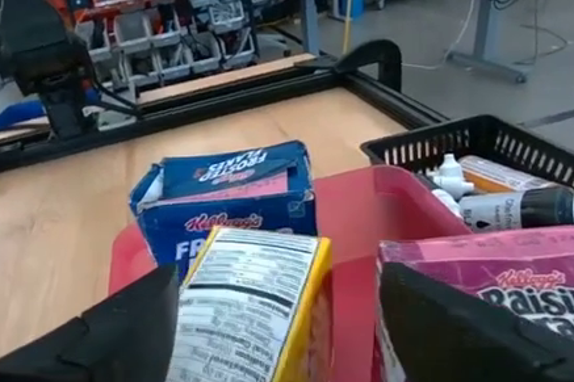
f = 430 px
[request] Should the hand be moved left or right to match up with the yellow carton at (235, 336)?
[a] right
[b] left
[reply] b
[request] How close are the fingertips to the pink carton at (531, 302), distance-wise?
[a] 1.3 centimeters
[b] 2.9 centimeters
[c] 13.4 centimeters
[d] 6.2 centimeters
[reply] d
